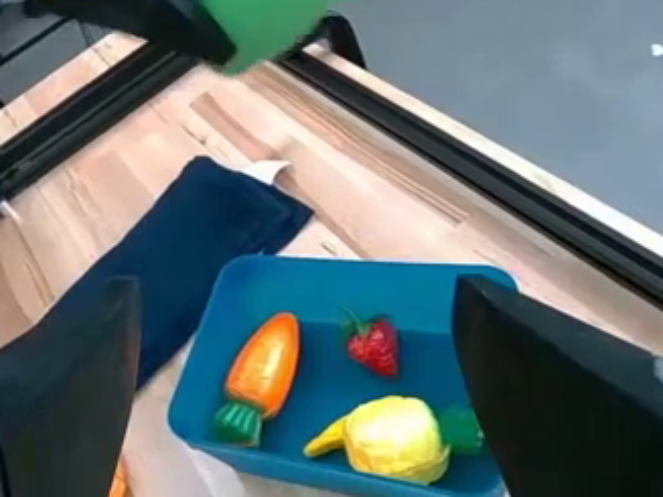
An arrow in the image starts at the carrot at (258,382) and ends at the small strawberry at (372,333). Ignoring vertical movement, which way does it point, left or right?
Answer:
right
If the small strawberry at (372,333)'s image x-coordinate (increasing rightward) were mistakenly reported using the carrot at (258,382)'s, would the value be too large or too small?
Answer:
too small
